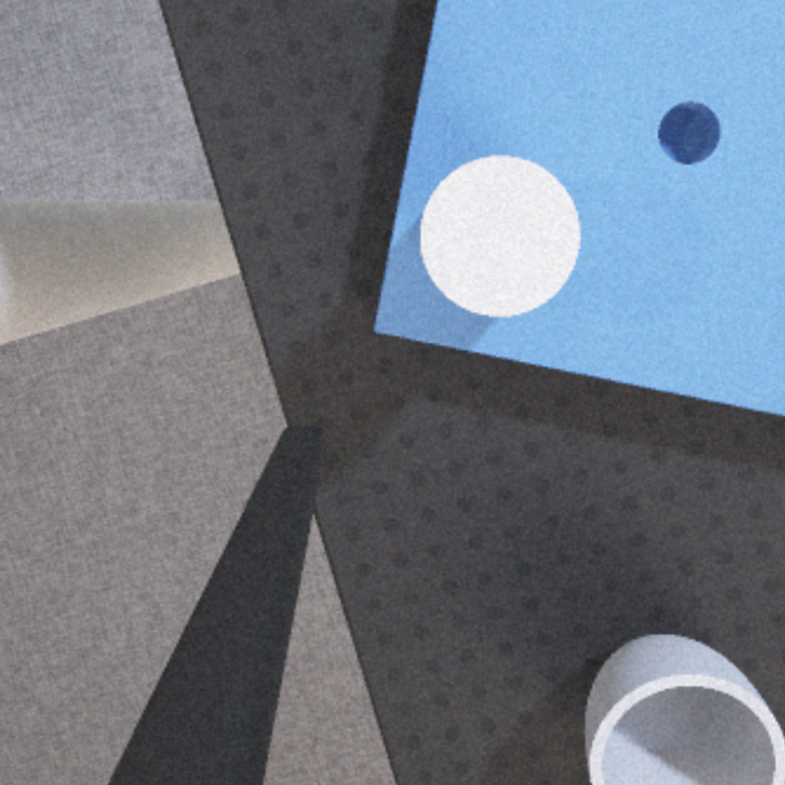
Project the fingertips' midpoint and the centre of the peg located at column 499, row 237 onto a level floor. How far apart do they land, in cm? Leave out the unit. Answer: 3.5
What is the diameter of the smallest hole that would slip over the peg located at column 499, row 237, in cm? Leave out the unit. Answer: 3.9
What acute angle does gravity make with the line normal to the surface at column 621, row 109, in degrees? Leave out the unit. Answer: 0
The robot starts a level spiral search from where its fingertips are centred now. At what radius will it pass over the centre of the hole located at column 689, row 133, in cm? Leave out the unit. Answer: 6.9
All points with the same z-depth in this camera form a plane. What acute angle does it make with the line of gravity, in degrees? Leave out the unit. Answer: 76
